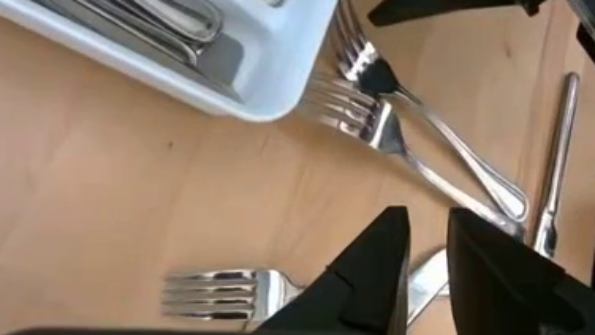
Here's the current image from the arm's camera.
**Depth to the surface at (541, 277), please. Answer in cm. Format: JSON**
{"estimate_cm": 6.9}

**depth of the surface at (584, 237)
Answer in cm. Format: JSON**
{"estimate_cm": 33.9}

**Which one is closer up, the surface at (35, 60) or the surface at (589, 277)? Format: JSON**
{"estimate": "surface at (35, 60)"}

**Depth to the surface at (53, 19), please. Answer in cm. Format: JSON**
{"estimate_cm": 16.7}

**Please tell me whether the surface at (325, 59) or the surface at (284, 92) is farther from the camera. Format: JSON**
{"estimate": "surface at (325, 59)"}

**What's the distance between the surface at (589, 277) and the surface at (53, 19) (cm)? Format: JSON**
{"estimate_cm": 34.9}

